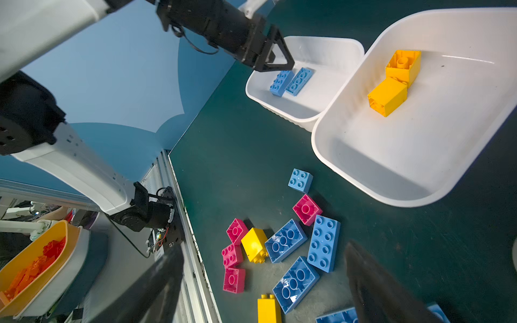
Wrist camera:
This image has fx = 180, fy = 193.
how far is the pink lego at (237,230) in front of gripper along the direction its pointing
18.2cm more.
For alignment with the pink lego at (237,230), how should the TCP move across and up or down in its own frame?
To center the pink lego at (237,230) on the tool axis, the gripper moves 3.9cm left and 19.9cm down.
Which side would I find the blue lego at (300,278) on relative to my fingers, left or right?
From what I can see, right.
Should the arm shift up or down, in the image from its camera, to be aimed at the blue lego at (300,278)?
Shift down, then it points at the blue lego at (300,278).
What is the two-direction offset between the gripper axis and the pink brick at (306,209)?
Aligning the claw with the pink brick at (306,209) in the gripper's own frame takes 7.7cm right and 12.6cm down.
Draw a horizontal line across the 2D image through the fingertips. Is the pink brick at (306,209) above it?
Yes.
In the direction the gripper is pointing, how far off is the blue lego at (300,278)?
8.7cm from the fingertips.
